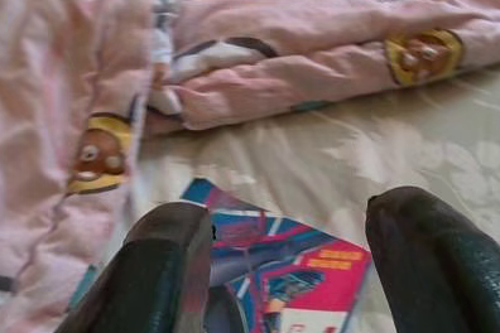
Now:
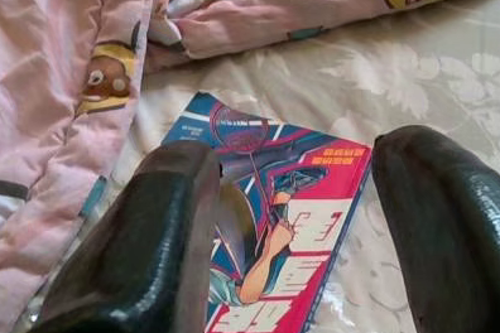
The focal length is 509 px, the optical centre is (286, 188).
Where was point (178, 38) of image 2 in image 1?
[178, 110]
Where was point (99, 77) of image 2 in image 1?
[92, 153]
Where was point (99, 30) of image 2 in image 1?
[95, 99]
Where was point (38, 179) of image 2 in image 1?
[25, 268]
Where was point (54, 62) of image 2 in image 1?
[47, 133]
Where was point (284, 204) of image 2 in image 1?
[277, 313]
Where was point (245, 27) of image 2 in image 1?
[247, 100]
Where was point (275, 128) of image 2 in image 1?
[272, 220]
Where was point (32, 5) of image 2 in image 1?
[25, 68]
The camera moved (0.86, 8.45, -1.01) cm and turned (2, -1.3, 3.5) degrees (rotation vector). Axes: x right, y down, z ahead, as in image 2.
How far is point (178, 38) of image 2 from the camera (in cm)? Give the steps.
Match in image 1: (178, 110)
Lens distortion: small
With the camera's turn undone = (178, 110) rotated by (-2, 1.3, -3.5) degrees = (186, 135)
Shift in y = 135 − 38 = 97 px
Pixels from centre = 135 − 188 = -53 px
Depth = (focal length × move down − pixels from centre × move ahead) ÷ shift = (509 × 8.45 − (-53) × (-1.01)) ÷ 97 = (4301.05 − 53.53) ÷ 97 = 4247.52 ÷ 97 = 43.8 cm
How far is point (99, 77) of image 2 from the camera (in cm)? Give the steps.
Match in image 1: (92, 153)
Lens distortion: small
With the camera's turn undone = (92, 153) rotated by (-2, 1.3, -3.5) degrees = (104, 182)
Shift in y = 182 − 77 = 105 px
Pixels from centre = 182 − 188 = -6 px
Depth = (focal length × move down − pixels from centre × move ahead) ÷ shift = (509 × 8.45 − (-6) × (-1.01)) ÷ 105 = (4301.05 − 6.06) ÷ 105 = 4294.99 ÷ 105 = 40.9 cm
